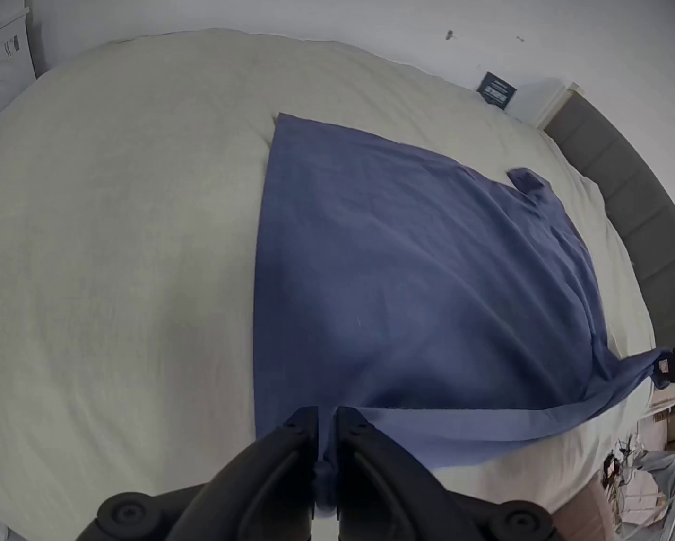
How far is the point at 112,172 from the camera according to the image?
0.222 m

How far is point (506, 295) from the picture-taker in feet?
0.927

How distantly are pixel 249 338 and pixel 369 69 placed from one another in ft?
2.282

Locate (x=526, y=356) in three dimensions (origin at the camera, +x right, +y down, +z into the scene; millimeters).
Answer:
(209, 89, 238)

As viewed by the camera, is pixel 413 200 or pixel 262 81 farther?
pixel 262 81

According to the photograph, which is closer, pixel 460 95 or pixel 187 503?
pixel 187 503

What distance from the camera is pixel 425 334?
0.225m

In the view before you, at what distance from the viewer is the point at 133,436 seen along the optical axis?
12.7cm

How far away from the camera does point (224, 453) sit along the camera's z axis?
0.470ft

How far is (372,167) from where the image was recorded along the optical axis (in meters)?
0.324

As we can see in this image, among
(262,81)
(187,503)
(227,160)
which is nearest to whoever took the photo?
(187,503)

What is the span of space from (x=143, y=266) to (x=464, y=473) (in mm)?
339

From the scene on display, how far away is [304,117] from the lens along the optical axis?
347 millimetres

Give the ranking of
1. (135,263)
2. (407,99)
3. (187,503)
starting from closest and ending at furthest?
1. (187,503)
2. (135,263)
3. (407,99)

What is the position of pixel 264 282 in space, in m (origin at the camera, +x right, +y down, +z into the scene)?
(-0.059, 0.009, 0.211)

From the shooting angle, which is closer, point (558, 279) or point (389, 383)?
point (389, 383)

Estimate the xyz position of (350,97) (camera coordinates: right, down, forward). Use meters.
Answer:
(0.025, -0.314, 0.425)

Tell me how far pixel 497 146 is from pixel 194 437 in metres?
0.742

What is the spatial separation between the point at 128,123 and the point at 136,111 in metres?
0.034

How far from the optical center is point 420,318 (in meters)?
0.232

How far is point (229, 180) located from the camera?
25.3cm

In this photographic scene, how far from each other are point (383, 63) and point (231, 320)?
829 mm

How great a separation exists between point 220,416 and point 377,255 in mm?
194
